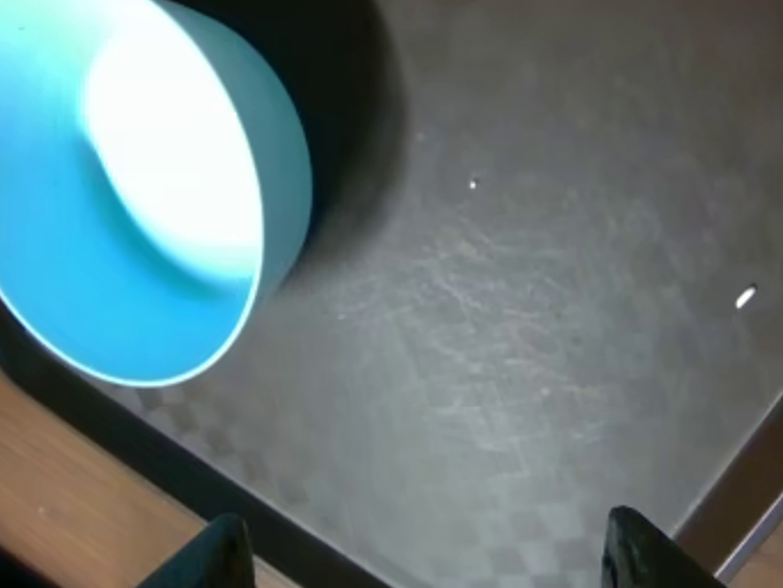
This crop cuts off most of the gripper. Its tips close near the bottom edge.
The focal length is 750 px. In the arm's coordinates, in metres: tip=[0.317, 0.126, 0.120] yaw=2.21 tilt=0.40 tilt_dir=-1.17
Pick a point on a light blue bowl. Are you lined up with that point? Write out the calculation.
Light blue bowl: at (127, 148)
Where the gripper would land: (594, 285)
Offset right in the image: about -0.164 m
Offset up in the image: about 0.029 m
Image right, in the arm's axes = (cos(yaw), sin(yaw)) = (cos(2.21), sin(2.21)) = (-0.597, 0.803)
Image up, in the arm's axes = (-sin(yaw), cos(yaw)) = (-0.803, -0.597)
Move = offset right * image right + offset up * image up = -0.164 * (-0.597, 0.803) + 0.029 * (-0.803, -0.597) = (0.075, -0.149) m
Goal = tip + move = (0.317, 0.126) + (0.075, -0.149) = (0.392, -0.023) m
Length of the move = sqrt(0.075^2 + (-0.149)^2) = 0.167 m
Lined up (within 0.02 m)? 0.167 >= 0.02, so no
